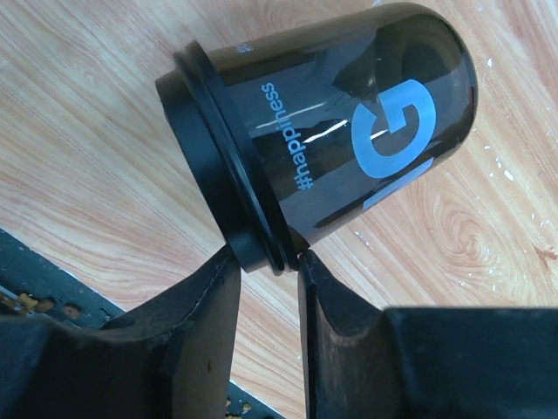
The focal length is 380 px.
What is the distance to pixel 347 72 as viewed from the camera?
0.111 metres

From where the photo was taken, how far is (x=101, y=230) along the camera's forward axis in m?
0.184

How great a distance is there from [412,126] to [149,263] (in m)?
0.144

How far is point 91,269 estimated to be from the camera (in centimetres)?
18.9

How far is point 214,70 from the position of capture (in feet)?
0.329

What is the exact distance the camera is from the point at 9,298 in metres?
0.200

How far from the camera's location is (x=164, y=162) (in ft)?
0.596

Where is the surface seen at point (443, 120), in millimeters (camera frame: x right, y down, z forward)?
(56, -30, 126)

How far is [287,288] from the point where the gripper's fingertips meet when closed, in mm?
75

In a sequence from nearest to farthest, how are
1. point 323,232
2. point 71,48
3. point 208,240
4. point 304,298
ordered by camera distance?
1. point 304,298
2. point 323,232
3. point 71,48
4. point 208,240

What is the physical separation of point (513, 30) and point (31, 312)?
1.007ft

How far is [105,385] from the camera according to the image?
4.6 cm

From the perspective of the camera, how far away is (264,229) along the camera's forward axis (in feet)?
0.348

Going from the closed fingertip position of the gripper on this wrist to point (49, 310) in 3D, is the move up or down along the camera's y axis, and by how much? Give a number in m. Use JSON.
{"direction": "down", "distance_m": 0.039}

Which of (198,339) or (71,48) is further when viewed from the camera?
(71,48)

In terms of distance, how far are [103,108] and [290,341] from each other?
16.5 cm

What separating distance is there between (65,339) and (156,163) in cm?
15.2

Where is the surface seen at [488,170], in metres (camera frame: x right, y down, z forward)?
(0.128, -0.024, 0.226)

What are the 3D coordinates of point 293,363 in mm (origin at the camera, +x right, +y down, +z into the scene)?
(9, 97, 236)

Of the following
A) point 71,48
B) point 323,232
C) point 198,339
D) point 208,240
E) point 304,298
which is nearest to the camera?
point 198,339

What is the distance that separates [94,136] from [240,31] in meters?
0.082

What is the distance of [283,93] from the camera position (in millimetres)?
105

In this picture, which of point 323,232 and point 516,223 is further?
point 516,223

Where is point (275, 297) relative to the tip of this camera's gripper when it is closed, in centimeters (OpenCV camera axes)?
(0.2, 3.4, 6.9)

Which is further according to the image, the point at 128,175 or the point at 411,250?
the point at 411,250

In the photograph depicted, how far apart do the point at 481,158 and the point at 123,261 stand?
8.32 inches

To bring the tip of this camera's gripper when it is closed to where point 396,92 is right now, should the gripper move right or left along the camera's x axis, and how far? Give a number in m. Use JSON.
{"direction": "right", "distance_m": 0.041}
